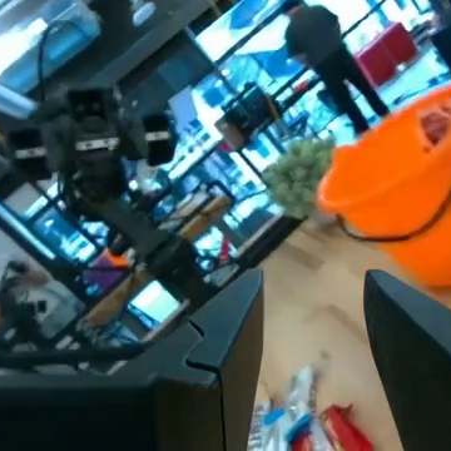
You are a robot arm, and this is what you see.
Query: If I widen the canvas only on the side opposite where the orange pail lies relative to the gripper, do I extend the right or left edge?
Result: left
Query: In a mirrored, selfie-style preview of this shot, which way from the red packet located at [351, 434] is the orange pail: left or right?
Result: left
Query: Splitting the image down the middle, would the right piece hold less or more of the red packet located at [351, 434] than the left piece?
Result: more
Query: After mirroring the image top-to-bottom, which would appear higher, the red packet located at [351, 434] or the orange pail?
Result: the red packet
